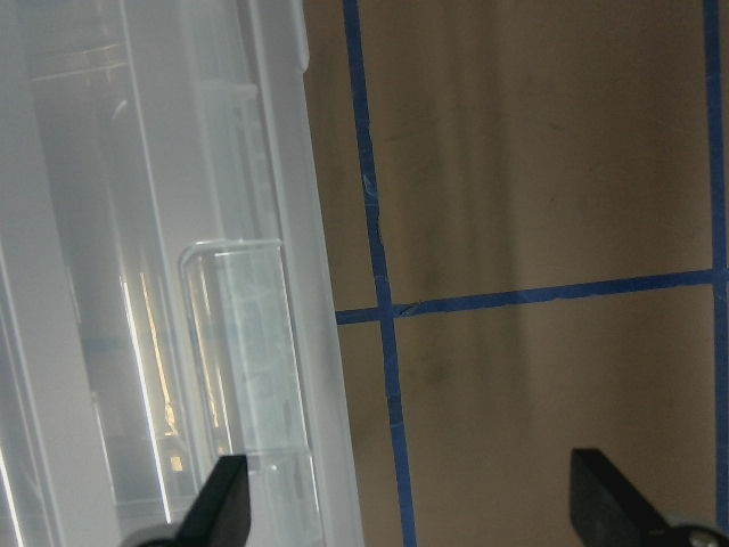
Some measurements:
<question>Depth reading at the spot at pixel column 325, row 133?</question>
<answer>about 0.343 meters</answer>
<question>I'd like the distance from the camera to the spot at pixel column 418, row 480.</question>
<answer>about 0.381 meters</answer>
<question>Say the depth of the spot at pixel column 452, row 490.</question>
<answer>about 0.382 meters</answer>
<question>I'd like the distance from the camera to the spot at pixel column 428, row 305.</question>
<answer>about 0.361 meters</answer>
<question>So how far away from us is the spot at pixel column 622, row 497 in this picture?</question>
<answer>about 0.118 meters</answer>
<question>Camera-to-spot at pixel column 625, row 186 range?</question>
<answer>about 0.348 meters</answer>
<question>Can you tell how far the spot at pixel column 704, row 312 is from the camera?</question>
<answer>about 0.360 meters</answer>
